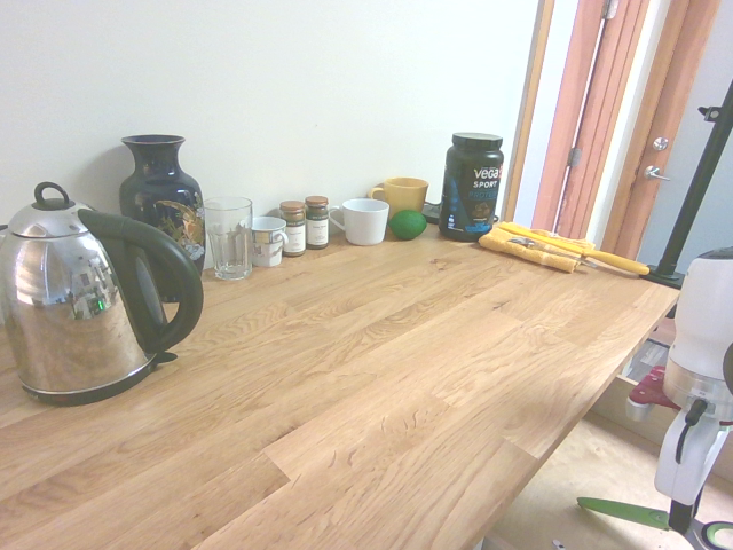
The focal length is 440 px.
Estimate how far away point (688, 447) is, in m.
0.443
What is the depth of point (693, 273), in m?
0.466
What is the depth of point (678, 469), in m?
0.448
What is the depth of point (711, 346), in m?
0.452
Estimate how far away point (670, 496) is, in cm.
45.6
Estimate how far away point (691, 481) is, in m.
0.441
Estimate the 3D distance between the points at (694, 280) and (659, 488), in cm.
22.2
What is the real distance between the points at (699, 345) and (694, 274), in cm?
7.4
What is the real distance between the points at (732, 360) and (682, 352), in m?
0.106
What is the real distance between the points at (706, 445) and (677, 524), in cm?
17.2
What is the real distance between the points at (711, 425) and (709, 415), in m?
0.011
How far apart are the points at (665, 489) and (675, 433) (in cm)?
6.0
